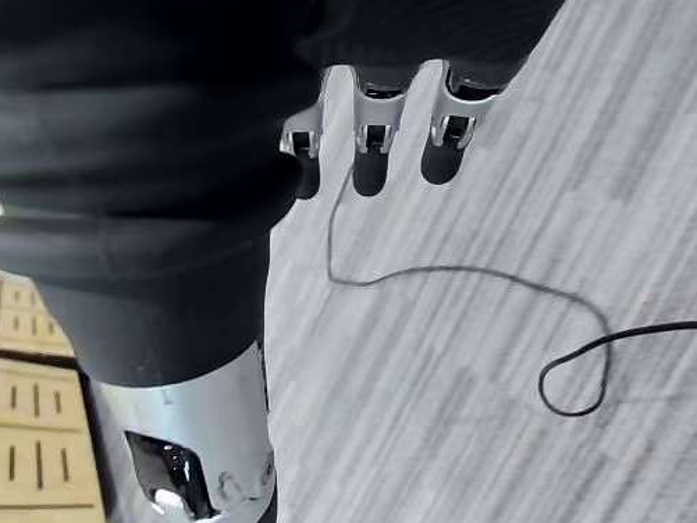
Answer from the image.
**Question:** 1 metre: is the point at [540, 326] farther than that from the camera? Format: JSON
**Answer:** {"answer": false}

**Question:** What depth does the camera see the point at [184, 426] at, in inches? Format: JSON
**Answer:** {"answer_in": 2.9}

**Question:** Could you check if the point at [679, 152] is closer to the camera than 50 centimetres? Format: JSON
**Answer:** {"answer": false}

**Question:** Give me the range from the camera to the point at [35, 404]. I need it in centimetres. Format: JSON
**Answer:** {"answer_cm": 166.2}

